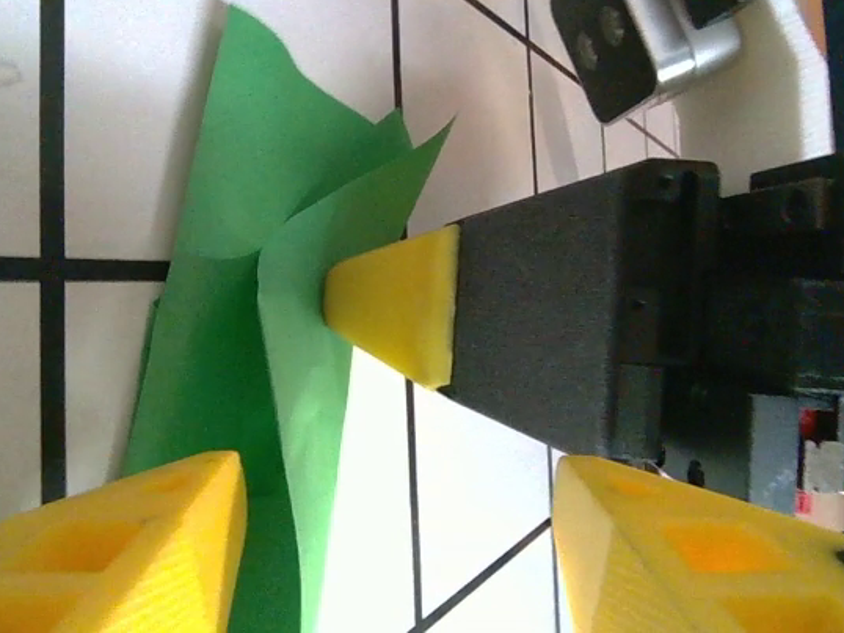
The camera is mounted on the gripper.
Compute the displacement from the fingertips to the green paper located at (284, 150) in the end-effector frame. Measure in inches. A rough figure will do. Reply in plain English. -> 1 inch to the left, 1 inch up and 3 inches forward in the gripper frame.
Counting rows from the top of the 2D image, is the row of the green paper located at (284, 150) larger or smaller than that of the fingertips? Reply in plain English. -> The row number is smaller for the green paper located at (284, 150).
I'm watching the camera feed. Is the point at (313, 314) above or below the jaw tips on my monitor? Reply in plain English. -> The point at (313, 314) appears above the jaw tips in the picture.
